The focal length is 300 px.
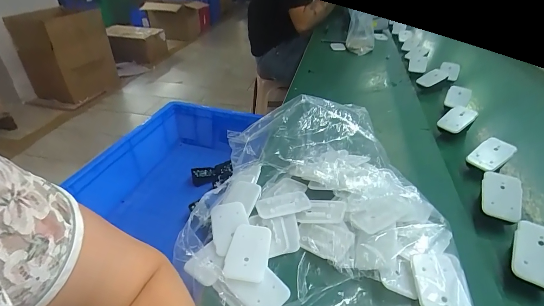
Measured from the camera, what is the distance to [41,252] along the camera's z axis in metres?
0.183

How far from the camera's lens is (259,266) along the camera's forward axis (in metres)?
0.322

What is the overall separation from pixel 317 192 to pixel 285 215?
0.207ft

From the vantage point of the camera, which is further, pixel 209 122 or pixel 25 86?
pixel 25 86

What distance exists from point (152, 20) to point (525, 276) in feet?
9.347

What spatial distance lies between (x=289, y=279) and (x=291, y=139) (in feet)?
0.594

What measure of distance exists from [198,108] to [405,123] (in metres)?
0.535

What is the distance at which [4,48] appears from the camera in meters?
1.531

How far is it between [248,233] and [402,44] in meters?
0.768

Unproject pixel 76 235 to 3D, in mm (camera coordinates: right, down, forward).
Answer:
(-132, 56, 206)

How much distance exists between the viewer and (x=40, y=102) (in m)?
1.703

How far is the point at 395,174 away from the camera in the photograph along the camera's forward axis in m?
0.416

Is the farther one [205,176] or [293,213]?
[205,176]

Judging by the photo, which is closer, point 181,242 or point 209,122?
point 181,242

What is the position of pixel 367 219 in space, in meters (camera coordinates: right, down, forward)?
(0.110, 0.077, 0.353)

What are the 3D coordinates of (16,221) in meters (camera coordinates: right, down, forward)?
(-0.145, 0.039, 0.173)

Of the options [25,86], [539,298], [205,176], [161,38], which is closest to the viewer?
[539,298]

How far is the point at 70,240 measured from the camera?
7.96 inches

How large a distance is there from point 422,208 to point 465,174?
17.1 cm

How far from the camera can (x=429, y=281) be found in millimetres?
293

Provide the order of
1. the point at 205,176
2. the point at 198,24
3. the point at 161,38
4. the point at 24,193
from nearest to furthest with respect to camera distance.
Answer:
1. the point at 24,193
2. the point at 205,176
3. the point at 161,38
4. the point at 198,24

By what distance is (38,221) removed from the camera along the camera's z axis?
0.186 meters

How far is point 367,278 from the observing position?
30.6 centimetres
